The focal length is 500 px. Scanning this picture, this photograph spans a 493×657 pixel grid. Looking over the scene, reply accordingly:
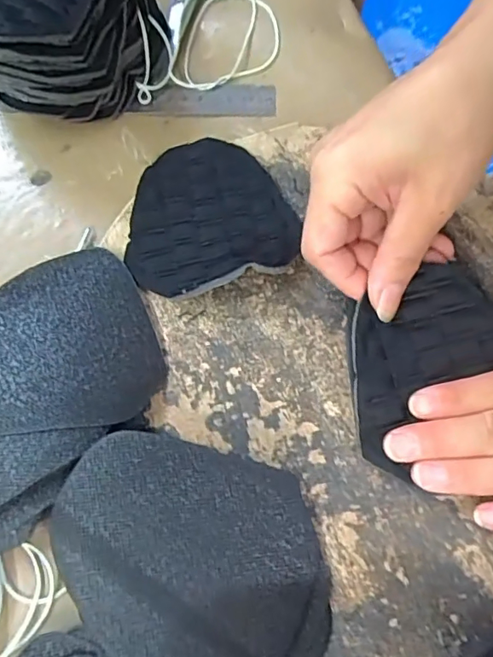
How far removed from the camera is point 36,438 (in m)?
0.200

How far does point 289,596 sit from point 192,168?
0.225 metres

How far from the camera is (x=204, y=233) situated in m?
0.272

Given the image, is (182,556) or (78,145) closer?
(182,556)

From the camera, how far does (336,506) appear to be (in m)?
0.219

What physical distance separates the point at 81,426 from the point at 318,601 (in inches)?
4.85

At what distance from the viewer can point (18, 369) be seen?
0.217m

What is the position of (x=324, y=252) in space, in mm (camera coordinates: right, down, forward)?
(36, -34, 235)

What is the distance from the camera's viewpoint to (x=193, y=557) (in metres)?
0.190

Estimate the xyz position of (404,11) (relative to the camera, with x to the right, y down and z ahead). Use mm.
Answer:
(399, -797, 1326)

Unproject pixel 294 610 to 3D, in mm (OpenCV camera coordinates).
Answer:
(19, 115, 193)

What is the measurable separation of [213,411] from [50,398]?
0.074 metres

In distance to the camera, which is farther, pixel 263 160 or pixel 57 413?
pixel 263 160

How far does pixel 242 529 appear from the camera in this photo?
7.81 inches

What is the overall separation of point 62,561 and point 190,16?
357 mm

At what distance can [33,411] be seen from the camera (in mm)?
206

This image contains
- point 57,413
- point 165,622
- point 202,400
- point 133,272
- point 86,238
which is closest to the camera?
point 165,622

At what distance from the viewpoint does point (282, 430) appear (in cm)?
23.3

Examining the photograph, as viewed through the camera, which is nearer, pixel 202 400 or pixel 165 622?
pixel 165 622

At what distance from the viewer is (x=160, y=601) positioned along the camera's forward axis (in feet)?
0.598

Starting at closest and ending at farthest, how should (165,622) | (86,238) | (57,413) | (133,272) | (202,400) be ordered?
1. (165,622)
2. (57,413)
3. (202,400)
4. (133,272)
5. (86,238)

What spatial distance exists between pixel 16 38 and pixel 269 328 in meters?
0.194

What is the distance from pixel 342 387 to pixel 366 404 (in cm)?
1.5
